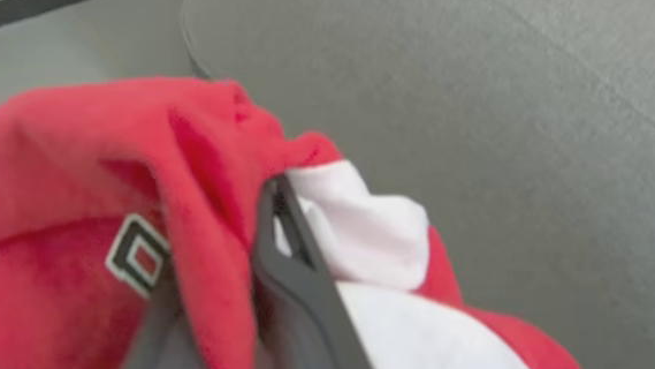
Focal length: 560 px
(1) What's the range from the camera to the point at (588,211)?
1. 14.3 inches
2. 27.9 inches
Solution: 1.
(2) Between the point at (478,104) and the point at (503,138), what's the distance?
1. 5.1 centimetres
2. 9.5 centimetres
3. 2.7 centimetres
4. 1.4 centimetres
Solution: 3.
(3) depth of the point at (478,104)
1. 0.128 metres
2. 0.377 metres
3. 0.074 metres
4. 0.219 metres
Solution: 2.
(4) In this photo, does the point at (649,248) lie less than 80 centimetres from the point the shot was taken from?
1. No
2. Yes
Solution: 2.
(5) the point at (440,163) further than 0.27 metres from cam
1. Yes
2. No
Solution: 1.
